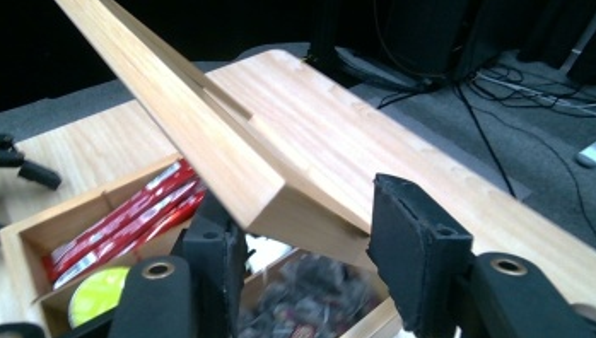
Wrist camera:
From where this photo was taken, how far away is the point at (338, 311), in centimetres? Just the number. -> 26.2
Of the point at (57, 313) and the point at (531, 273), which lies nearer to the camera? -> point at (531, 273)
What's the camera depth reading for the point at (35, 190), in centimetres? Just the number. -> 39.5
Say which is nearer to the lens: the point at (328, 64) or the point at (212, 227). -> point at (212, 227)
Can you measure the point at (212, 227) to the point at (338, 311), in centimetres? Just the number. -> 21.2
